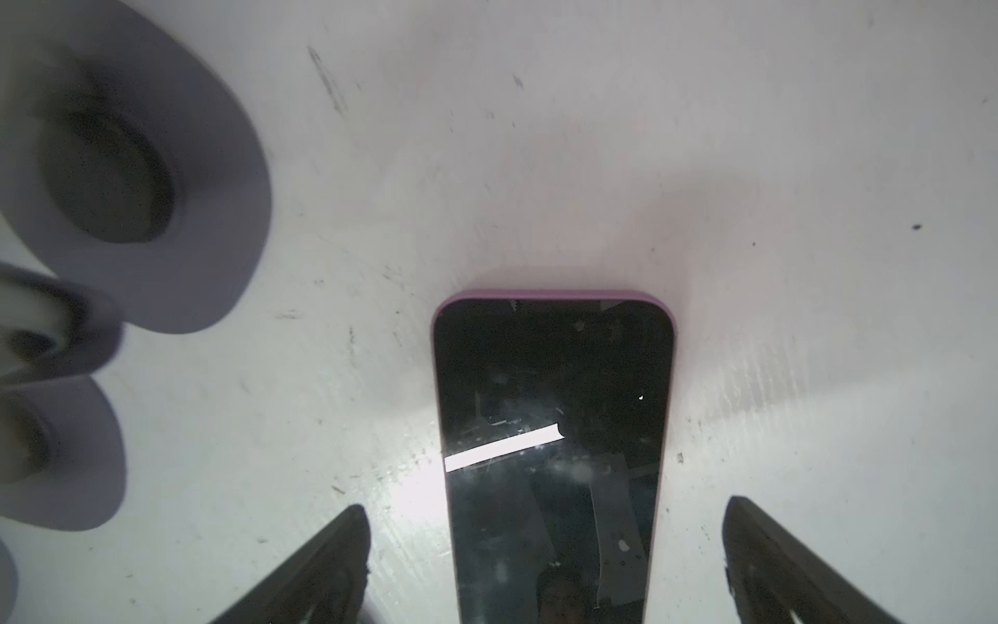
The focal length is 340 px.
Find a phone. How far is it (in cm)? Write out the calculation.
Position in the image: (552, 365)
Edge pixels: (444, 457), (661, 457)
Size in pixels = 661 - 444 = 217 px
Real size ≈ 6.9 cm
Depth = focal length × real size / size in pixels = 340 × 6.9 / 217 = 10.8 cm
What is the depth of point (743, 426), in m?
0.11
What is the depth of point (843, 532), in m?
0.12
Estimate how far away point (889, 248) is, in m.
0.10
